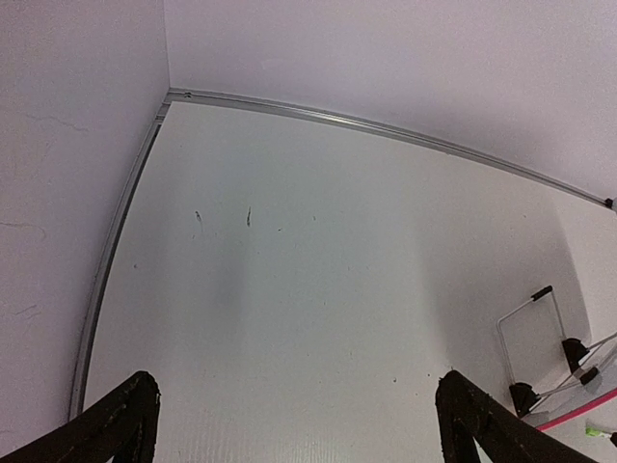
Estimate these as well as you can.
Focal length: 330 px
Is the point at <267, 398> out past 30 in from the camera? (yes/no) No
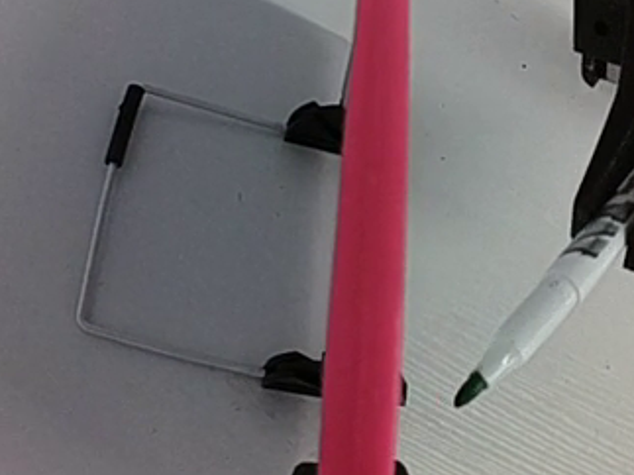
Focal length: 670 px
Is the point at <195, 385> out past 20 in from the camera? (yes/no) No
